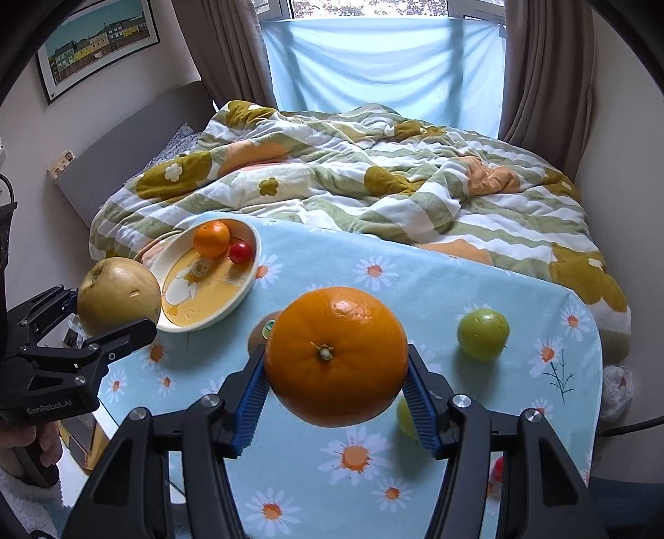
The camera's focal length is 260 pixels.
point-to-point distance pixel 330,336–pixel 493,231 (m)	0.663
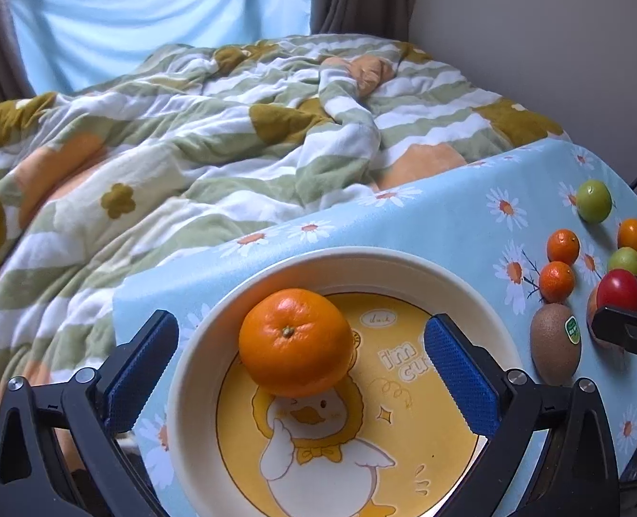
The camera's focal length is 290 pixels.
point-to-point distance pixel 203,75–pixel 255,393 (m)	0.874
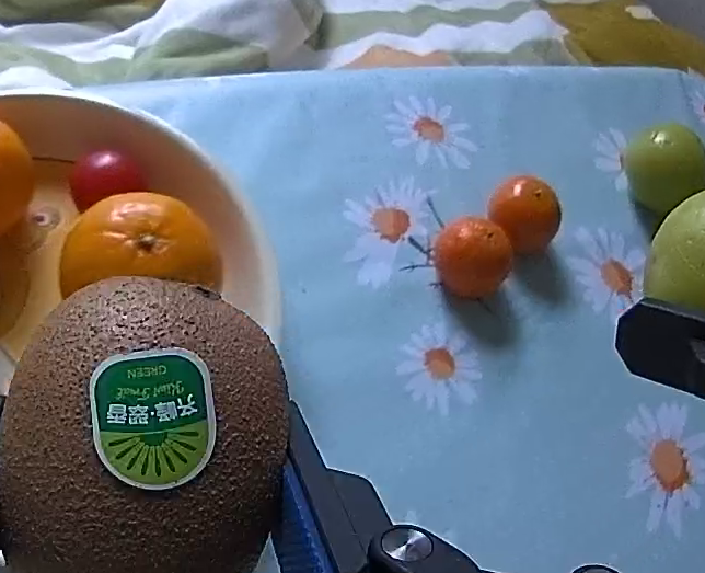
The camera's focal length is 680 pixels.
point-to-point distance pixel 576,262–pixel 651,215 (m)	0.085
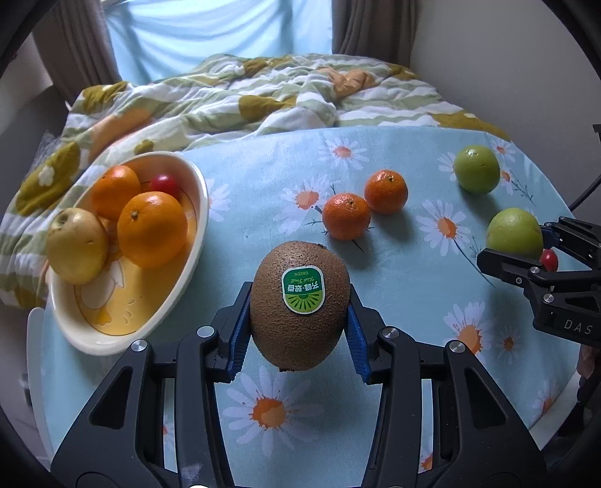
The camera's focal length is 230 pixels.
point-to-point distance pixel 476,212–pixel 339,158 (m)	0.161
